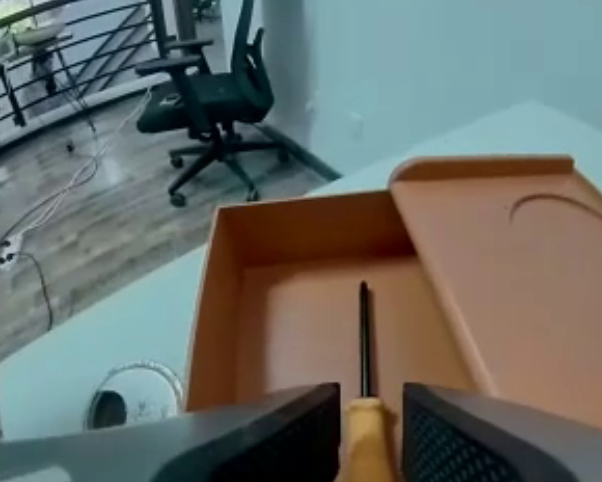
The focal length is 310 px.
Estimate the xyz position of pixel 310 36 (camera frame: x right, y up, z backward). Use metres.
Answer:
(0.008, 0.870, -1.202)

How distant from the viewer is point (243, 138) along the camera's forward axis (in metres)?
1.94

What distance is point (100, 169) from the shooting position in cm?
194.0

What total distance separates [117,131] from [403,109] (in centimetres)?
229.4

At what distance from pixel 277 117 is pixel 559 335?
1.85m

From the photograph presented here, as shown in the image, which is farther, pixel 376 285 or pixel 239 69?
pixel 239 69

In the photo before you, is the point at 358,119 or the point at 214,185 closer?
the point at 358,119

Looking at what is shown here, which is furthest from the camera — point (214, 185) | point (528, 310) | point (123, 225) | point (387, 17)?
point (214, 185)

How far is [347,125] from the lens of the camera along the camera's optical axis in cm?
127.4

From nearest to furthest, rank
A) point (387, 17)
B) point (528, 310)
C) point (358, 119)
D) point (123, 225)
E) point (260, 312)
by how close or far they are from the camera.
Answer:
point (528, 310)
point (260, 312)
point (387, 17)
point (358, 119)
point (123, 225)

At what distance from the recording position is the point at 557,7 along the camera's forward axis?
0.43 meters

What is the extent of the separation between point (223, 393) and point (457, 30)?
3.089 feet

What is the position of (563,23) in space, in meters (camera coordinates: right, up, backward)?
(0.540, 0.481, -0.436)

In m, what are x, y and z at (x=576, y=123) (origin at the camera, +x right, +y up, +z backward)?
(0.479, 0.214, -0.399)

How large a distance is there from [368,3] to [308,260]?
1060mm

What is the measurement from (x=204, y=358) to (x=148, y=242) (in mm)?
1439

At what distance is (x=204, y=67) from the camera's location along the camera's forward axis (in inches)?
56.49

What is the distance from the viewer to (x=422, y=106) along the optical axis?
90.3 centimetres

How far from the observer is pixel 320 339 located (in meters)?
0.18

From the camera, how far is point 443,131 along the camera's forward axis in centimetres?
87.7

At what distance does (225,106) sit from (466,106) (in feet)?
3.23

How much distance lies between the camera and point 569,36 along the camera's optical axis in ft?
1.43

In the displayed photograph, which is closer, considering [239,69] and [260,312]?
[260,312]
